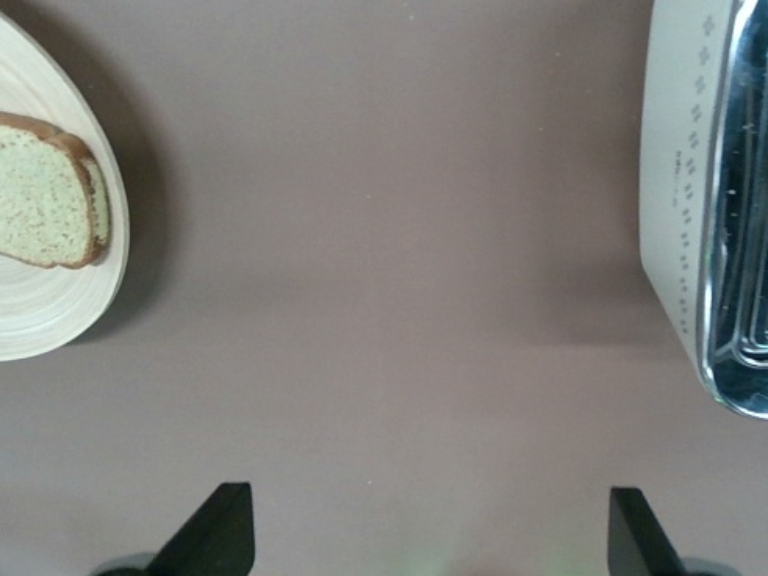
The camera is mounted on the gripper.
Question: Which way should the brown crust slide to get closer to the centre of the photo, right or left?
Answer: right

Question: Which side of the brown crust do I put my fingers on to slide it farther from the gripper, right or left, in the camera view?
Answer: right

